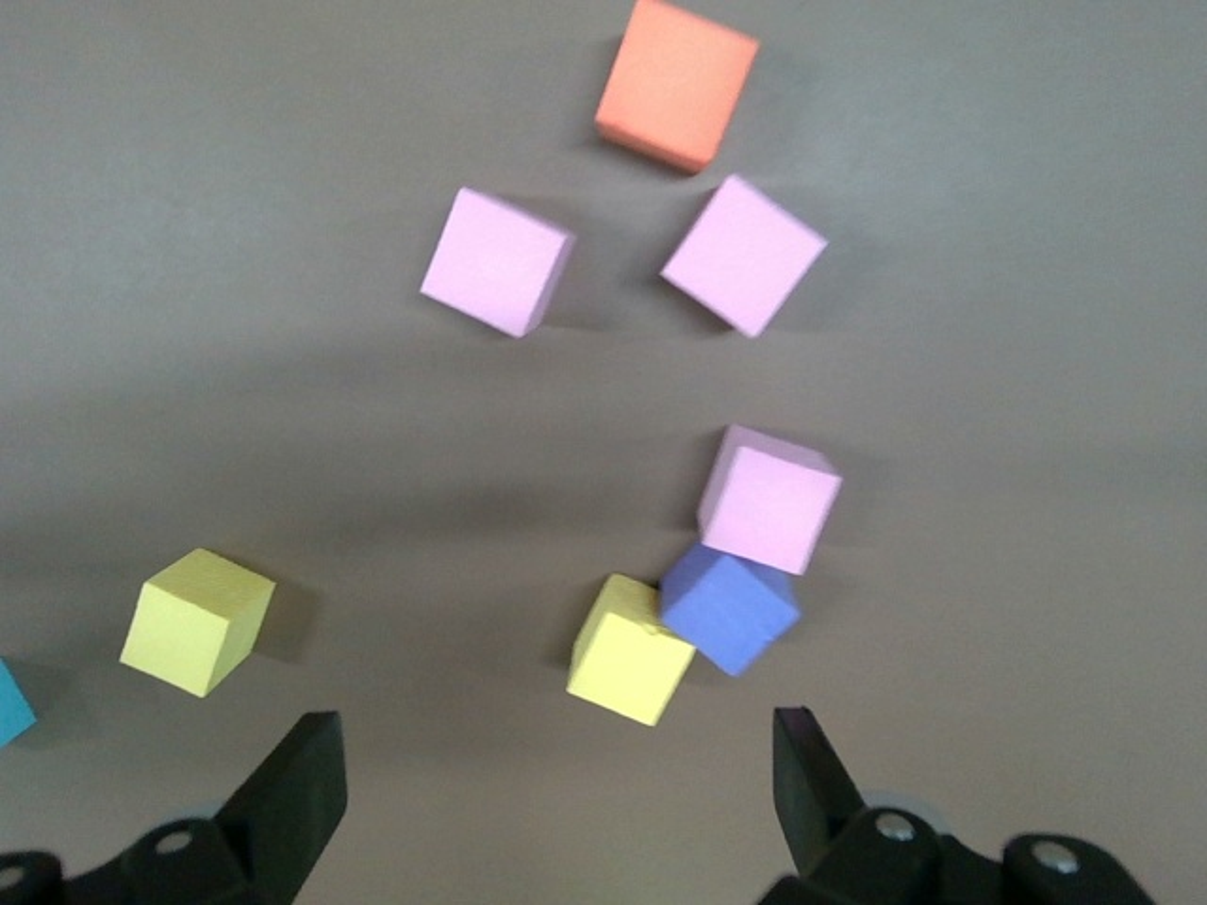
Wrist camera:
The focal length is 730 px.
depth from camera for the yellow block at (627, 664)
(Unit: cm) It's roughly 44.6 centimetres from the lens.
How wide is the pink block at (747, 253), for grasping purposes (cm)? It measures about 5.9 centimetres.
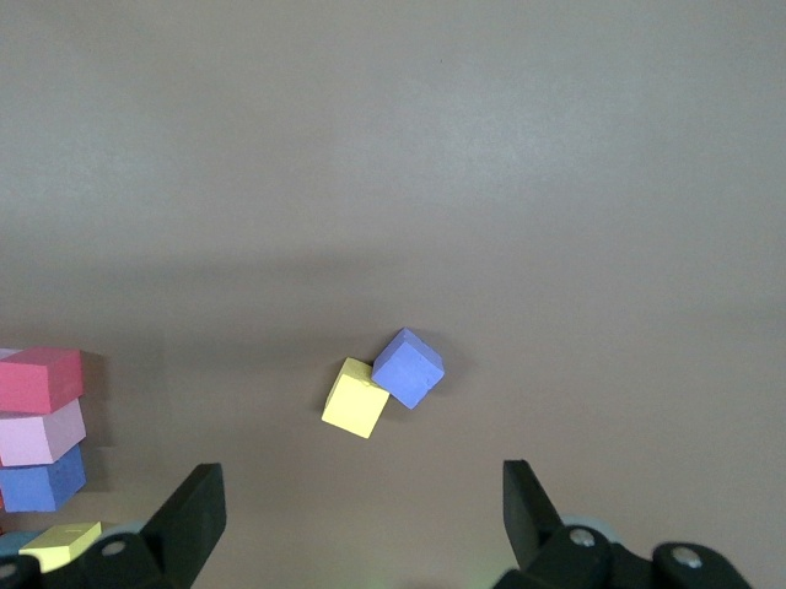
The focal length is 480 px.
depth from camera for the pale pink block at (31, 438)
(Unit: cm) It's roughly 54.6 centimetres from the lens.
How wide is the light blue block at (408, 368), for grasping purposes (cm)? It measures about 7.0 centimetres.
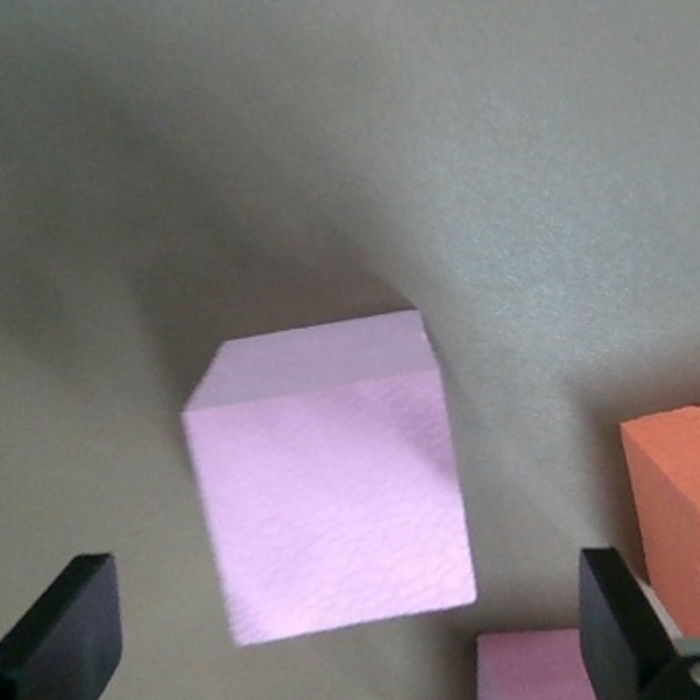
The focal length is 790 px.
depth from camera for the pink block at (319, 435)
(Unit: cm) It's roughly 17.4 centimetres from the lens.
